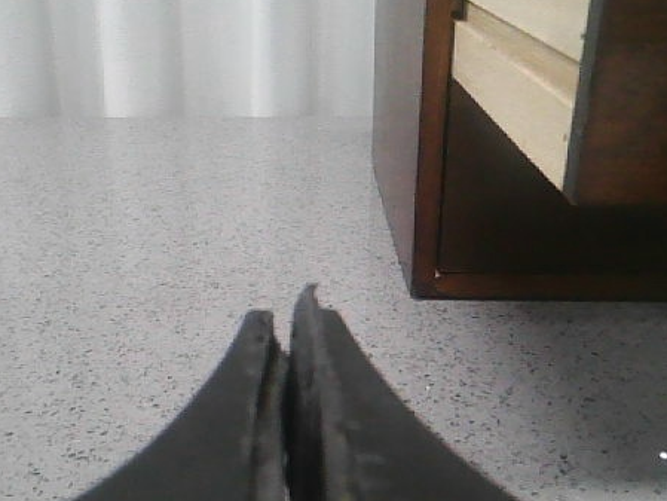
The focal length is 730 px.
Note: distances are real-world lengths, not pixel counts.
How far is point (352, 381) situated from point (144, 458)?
0.091ft

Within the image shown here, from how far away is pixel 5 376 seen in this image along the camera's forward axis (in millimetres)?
306

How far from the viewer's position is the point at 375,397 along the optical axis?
84mm

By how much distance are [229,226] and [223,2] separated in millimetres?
338

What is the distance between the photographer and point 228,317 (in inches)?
14.01

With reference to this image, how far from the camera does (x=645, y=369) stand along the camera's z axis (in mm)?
320

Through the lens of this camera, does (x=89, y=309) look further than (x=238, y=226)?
No

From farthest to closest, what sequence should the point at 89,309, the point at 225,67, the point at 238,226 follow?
the point at 225,67 > the point at 238,226 > the point at 89,309

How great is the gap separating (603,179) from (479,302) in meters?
0.190

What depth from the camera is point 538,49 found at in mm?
227

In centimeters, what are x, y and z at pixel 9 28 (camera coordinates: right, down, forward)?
(-32.6, -22.2, 70.7)

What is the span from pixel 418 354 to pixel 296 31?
0.488 metres

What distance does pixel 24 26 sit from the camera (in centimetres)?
70.7

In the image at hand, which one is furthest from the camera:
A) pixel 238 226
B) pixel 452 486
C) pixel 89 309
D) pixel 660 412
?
pixel 238 226

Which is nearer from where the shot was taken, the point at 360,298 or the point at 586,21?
the point at 586,21

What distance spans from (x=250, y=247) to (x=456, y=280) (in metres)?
0.132

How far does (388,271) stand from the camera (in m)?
0.409

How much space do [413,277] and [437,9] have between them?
131 mm

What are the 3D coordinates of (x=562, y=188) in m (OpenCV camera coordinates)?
(0.061, -0.017, 0.200)

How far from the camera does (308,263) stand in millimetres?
417

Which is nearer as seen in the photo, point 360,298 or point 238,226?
point 360,298

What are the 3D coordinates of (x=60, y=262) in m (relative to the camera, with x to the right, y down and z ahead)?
(-0.157, 0.007, 0.415)

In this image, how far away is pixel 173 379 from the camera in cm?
30.6
